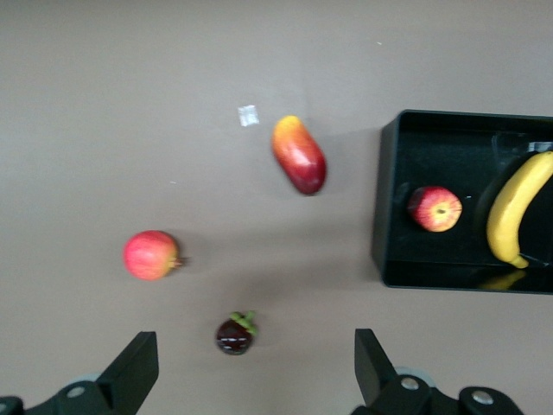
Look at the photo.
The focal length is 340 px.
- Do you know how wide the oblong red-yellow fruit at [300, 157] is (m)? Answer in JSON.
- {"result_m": 0.060}
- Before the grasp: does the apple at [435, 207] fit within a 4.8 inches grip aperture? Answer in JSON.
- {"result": true}
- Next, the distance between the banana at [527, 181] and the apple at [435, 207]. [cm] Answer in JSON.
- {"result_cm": 15.8}
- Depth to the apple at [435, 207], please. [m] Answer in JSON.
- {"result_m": 0.481}
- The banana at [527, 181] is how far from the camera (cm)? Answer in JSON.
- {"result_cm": 50.3}
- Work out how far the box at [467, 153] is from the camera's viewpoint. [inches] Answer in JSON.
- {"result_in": 20.9}
